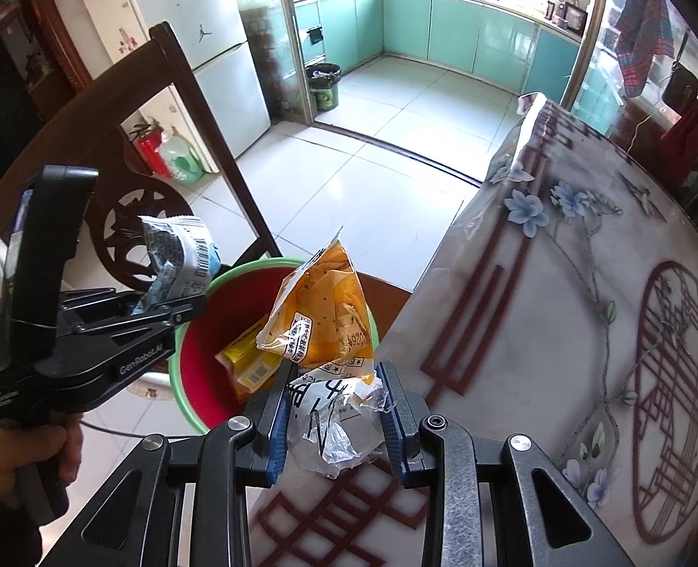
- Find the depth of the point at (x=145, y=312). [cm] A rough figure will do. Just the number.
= 16
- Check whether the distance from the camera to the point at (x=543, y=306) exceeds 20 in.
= no
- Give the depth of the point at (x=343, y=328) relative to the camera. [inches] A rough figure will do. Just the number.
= 4
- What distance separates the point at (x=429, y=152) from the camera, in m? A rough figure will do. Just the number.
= 1.40
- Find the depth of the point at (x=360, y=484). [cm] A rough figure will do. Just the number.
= 18
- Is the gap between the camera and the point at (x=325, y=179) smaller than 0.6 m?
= no
